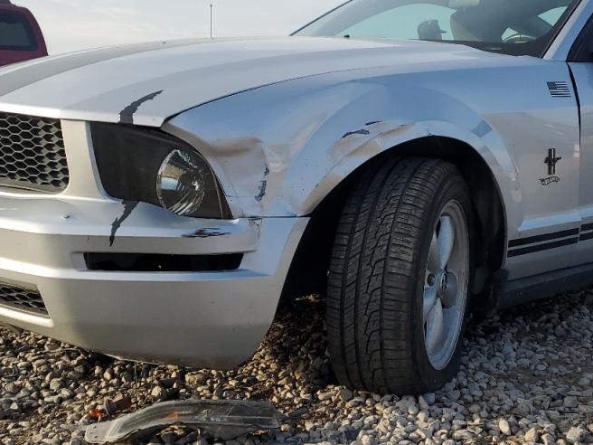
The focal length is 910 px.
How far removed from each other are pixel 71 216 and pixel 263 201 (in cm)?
49

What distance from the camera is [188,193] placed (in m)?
2.38

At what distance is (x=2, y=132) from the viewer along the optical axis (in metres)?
2.73

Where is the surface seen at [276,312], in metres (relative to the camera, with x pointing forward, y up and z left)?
(2.62, -0.26, 0.06)

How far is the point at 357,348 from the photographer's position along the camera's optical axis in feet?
8.66

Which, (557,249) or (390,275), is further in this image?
(557,249)

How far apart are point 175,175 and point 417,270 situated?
734 millimetres

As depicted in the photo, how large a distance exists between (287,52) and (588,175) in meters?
1.22

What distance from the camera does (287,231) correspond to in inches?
95.4

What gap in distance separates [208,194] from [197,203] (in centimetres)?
4

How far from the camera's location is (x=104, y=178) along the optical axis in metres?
2.42

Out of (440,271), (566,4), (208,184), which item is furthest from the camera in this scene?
(566,4)

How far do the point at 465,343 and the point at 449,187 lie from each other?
828 millimetres

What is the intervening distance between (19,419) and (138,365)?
46 centimetres

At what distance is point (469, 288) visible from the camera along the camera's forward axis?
3112 millimetres

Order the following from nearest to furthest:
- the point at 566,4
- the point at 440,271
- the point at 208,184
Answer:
the point at 208,184 → the point at 440,271 → the point at 566,4

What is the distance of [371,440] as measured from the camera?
2496mm

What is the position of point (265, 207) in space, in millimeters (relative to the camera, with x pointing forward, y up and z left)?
(2391, 39, 79)

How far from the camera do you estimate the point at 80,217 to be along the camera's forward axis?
241 cm

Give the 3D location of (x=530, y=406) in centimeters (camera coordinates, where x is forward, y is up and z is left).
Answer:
(275, -57, -72)

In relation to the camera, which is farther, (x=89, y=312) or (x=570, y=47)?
(x=570, y=47)

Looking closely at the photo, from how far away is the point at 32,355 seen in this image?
10.7 ft

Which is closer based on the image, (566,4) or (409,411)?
(409,411)
